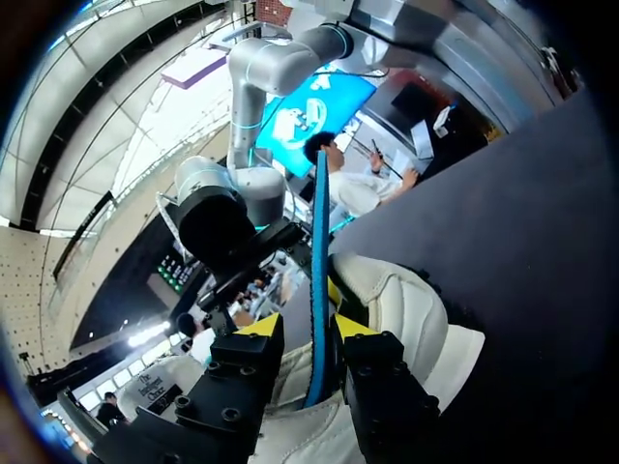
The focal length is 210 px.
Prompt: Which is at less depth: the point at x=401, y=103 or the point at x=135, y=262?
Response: the point at x=401, y=103

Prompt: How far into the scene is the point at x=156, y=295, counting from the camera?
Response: about 5.41m

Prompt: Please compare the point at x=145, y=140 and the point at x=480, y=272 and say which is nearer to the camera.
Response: the point at x=480, y=272

